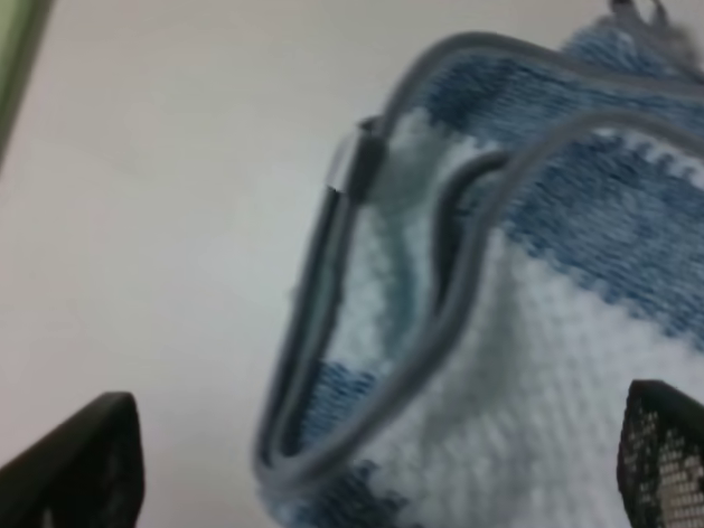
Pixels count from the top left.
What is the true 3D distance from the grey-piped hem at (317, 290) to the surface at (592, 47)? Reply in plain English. About 12.4 cm, straight-line.
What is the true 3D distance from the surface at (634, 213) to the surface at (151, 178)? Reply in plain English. About 22.1 cm, straight-line.
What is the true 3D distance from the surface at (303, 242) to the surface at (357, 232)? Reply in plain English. About 8.2 cm, straight-line.
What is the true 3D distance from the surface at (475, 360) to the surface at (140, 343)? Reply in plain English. About 19.0 cm, straight-line.
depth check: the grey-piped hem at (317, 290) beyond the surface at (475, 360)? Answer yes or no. yes
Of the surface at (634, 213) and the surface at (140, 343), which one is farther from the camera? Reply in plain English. The surface at (140, 343) is the farther one.
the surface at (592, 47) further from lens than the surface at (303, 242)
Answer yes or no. no
